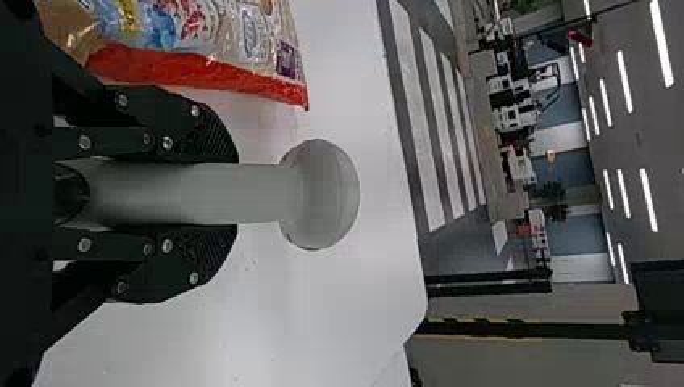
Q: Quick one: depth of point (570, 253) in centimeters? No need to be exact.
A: 1321
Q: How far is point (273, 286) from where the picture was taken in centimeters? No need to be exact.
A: 29
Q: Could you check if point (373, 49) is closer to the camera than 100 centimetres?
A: Yes
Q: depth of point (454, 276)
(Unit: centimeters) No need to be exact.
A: 255
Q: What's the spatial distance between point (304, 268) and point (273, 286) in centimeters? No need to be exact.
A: 4
